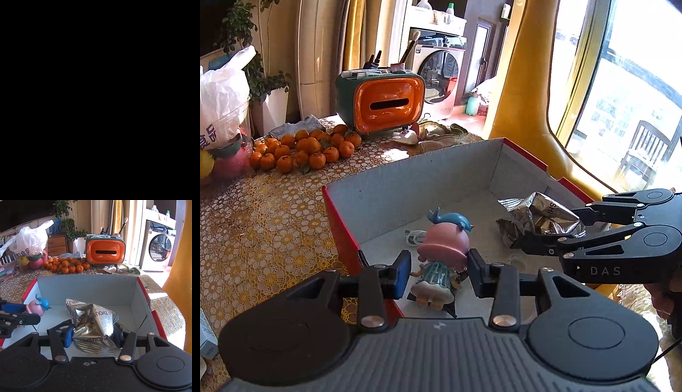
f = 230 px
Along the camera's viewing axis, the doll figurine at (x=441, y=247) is 138 mm out.
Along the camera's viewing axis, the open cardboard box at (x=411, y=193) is 284 mm out.
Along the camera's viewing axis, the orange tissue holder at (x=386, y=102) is 470 mm out.
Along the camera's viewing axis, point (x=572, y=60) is 656 mm out.
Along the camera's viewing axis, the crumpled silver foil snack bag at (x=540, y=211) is 190 mm out.
